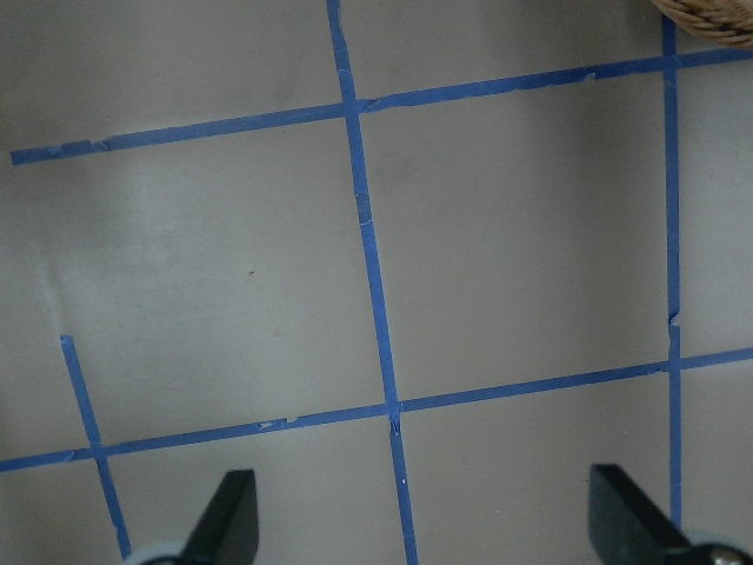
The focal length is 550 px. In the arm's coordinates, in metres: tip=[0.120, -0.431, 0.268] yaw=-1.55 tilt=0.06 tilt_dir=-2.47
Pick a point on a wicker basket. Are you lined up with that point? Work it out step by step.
Wicker basket: at (722, 22)
Going straight down, the gripper lands at: (381, 300)
Offset right in the picture ≈ 0.208 m
Offset up in the picture ≈ 0.180 m
Picture right, in the arm's axes = (cos(yaw), sin(yaw)) = (cos(-1.55), sin(-1.55)) = (0.021, -1.000)
Picture up, in the arm's axes = (-sin(yaw), cos(yaw)) = (1.000, 0.021)
Move = offset right × picture right + offset up × picture up = 0.208 × (0.021, -1.000) + 0.180 × (1.000, 0.021) = (0.184, -0.204) m
Target = tip + move = (0.120, -0.431) + (0.184, -0.204) = (0.304, -0.635) m
Length of the move = √(0.184² + (-0.204)²) = 0.275 m
Lined up (within 0.02 m)? 0.275 ≥ 0.02, so no
